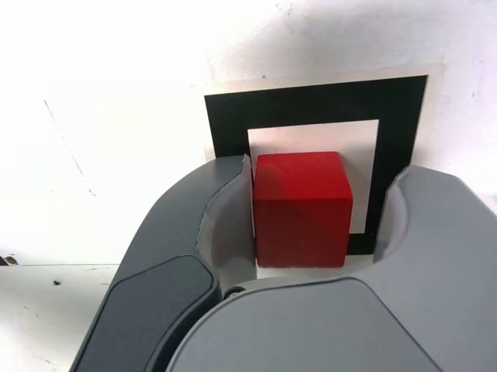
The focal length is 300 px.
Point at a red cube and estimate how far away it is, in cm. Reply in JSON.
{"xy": [303, 193], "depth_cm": 12.2}
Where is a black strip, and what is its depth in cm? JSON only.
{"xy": [392, 101], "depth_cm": 13.5}
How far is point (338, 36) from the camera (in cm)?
12.2
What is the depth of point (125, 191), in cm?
17.4
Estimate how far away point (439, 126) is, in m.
0.139
